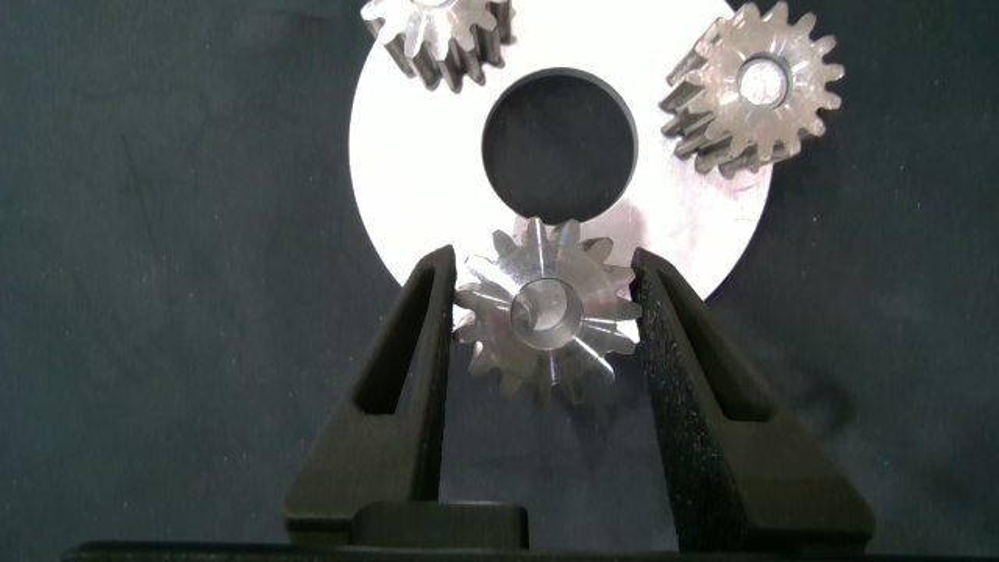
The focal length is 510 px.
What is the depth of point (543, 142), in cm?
17.2
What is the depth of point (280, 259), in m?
0.176
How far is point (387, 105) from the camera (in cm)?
16.4
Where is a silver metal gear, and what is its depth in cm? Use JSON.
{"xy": [751, 78], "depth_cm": 13.2}
